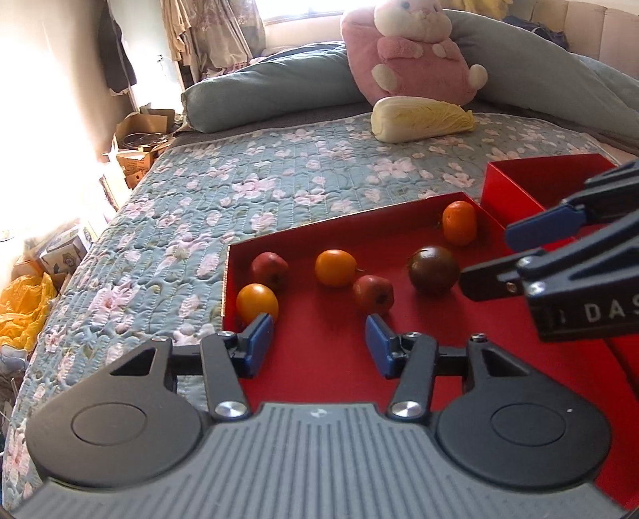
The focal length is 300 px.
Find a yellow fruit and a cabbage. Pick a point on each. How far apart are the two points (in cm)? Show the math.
Yellow fruit: at (256, 304), depth ≈ 21.2 cm
Cabbage: at (423, 119), depth ≈ 44.9 cm
Difference in the image plane ≈ 34.2 cm
Depth difference = 44.9 − 21.2 = 23.7 cm
Total distance = √(difference in the image plane² + depth difference²) = √(34.2² + 23.7²) = 41.6 cm
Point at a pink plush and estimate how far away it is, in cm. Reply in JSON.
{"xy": [415, 52], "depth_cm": 51.4}
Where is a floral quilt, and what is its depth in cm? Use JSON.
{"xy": [224, 208], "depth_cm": 38.3}
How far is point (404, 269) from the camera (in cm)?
25.0
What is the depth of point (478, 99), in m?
0.673
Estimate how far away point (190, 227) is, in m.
0.351
